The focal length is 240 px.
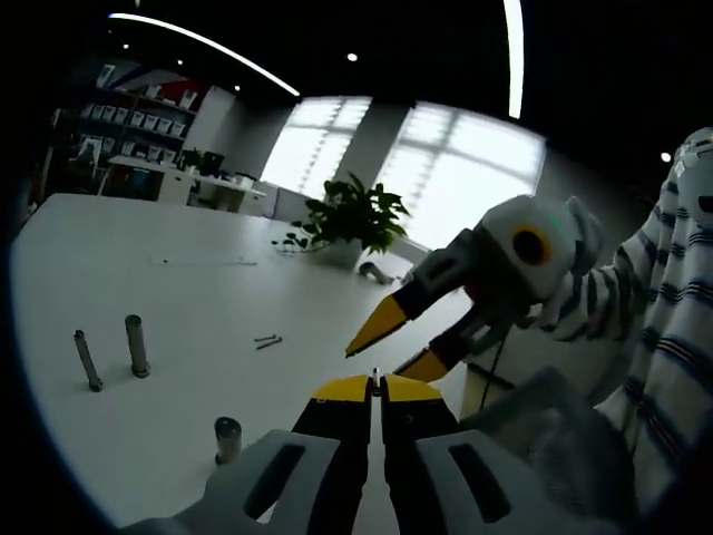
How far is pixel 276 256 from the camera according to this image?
27.67 inches

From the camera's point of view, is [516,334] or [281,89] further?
[281,89]

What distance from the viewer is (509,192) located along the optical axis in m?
2.102

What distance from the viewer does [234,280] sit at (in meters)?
0.436

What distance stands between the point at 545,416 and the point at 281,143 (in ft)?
15.647

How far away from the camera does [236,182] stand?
10.345ft

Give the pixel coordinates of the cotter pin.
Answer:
(375, 376)

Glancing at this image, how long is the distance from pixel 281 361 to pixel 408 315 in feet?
0.731

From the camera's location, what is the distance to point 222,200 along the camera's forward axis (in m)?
2.985

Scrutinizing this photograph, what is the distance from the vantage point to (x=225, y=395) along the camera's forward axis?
0.627 ft

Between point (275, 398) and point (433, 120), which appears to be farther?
point (433, 120)

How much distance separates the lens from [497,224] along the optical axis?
14.2cm

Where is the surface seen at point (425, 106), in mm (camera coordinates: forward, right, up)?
(2499, 709, 2196)

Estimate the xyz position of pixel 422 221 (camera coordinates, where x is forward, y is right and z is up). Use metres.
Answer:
(2.526, 0.569, 0.563)

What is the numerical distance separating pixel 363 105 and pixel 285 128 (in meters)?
1.693

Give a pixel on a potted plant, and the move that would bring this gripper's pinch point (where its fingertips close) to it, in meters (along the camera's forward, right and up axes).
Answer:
[351, 217], offset (0.772, -0.080, 0.267)

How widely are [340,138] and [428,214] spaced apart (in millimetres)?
1860

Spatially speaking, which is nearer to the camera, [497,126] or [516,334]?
[516,334]

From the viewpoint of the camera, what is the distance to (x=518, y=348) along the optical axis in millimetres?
1928
